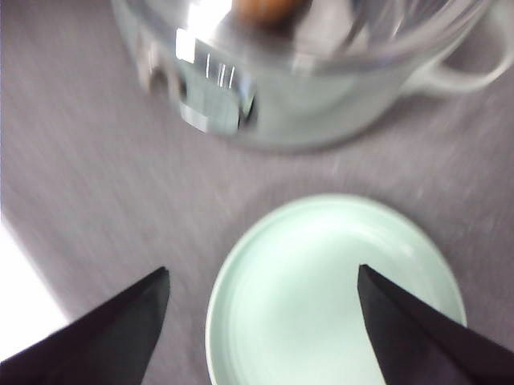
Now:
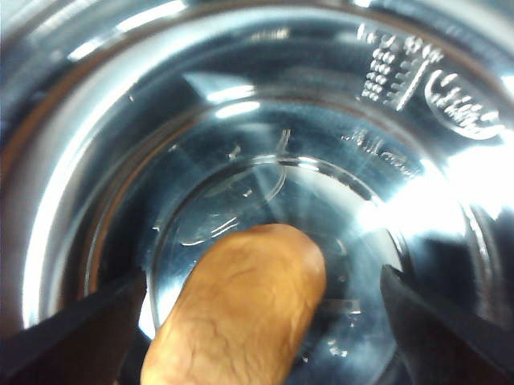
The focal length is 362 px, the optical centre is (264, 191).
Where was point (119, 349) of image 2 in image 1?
on the gripper
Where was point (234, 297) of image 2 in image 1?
out of view
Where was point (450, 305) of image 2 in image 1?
on the gripper
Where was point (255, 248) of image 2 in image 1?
out of view
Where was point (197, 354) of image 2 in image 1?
out of view
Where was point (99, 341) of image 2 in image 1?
on the gripper
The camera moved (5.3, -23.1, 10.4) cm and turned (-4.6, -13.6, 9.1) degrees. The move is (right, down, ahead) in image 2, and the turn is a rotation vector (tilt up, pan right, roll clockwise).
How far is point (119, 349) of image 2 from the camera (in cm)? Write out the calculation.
Match in image 1: it moves with the camera, so can't triangulate
Estimated depth ≈ 10.4 cm
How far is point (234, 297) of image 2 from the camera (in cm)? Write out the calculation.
Match in image 1: out of view, so can't triangulate
Estimated depth ≈ 12.0 cm
